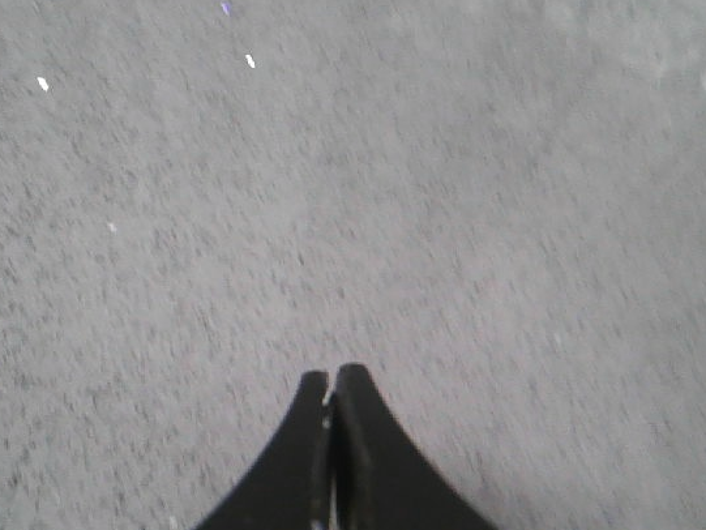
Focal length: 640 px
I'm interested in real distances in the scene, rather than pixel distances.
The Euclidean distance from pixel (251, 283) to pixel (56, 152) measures 5 inches.
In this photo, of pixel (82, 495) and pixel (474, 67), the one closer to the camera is pixel (82, 495).
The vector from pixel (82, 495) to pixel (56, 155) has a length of 7 inches.
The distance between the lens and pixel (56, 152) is 13 inches.
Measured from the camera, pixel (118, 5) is 16 inches away.
